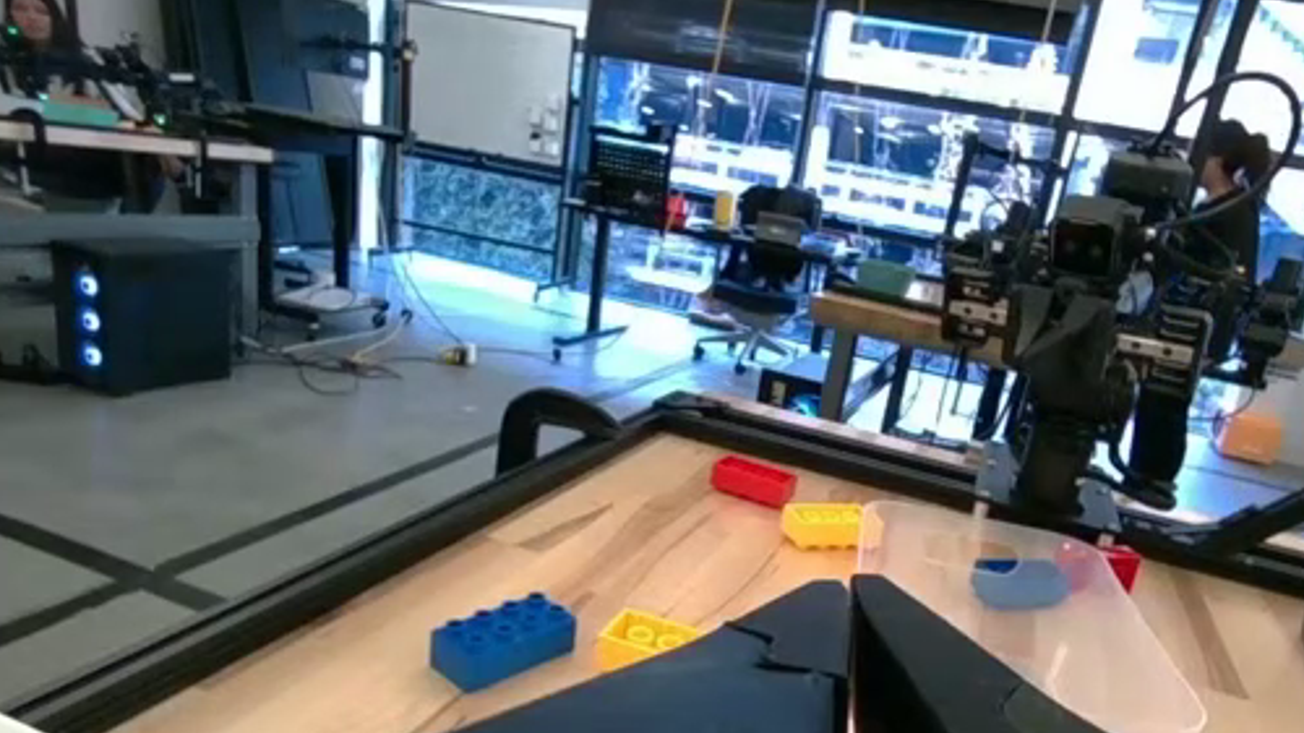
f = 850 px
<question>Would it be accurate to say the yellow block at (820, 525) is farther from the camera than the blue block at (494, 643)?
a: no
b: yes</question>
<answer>b</answer>
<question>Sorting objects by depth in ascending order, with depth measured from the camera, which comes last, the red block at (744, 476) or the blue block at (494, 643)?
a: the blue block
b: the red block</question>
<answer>b</answer>
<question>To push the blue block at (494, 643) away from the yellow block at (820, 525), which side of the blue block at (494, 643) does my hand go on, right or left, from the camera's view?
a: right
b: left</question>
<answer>a</answer>
